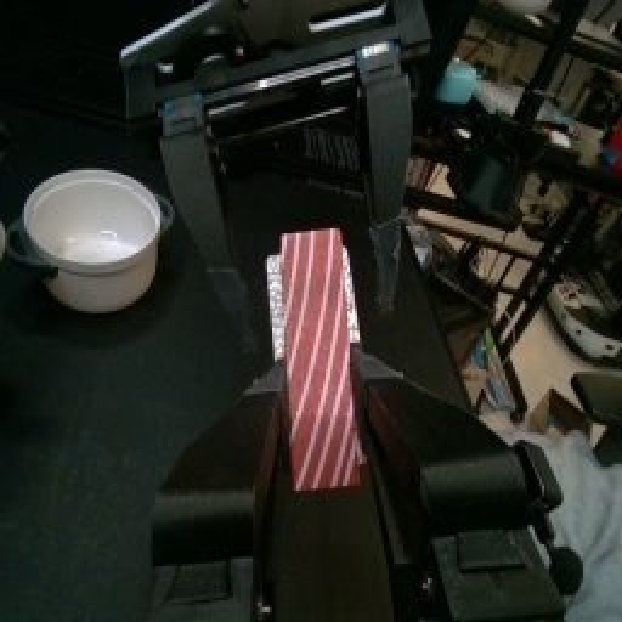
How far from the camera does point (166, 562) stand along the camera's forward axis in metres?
0.069

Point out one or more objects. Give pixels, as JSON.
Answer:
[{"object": "salmon", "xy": [317, 353]}]

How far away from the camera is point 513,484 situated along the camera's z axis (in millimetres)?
72

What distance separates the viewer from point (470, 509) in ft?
0.234

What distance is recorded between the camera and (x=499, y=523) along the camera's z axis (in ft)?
0.235
